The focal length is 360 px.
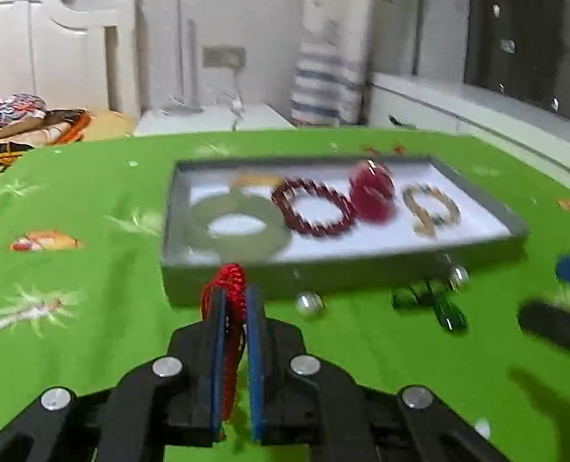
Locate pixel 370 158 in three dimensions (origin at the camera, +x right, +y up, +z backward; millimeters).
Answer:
(93, 76, -377)

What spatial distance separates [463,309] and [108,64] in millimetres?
1426

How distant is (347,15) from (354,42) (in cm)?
18.7

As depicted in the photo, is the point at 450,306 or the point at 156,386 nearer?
the point at 156,386

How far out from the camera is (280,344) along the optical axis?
3.42 inches

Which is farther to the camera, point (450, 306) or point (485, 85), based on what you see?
point (485, 85)

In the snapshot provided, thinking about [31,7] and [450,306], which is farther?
[31,7]

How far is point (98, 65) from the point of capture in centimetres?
115.3

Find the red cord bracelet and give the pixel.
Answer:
(232,284)

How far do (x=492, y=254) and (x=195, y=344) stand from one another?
0.253 meters

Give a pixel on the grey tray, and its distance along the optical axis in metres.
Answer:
(331, 271), 0.220 metres

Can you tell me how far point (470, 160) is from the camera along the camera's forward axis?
1.615ft

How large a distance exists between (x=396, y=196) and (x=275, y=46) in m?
1.233

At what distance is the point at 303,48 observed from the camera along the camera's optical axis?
116.3 cm

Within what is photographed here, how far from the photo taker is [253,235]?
0.251 metres

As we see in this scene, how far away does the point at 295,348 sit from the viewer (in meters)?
0.086

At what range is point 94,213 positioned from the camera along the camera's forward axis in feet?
0.970

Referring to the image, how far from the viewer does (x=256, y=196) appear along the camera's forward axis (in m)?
0.296

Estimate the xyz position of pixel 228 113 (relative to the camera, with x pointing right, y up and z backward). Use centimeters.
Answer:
(-20.2, 43.5, -127.4)
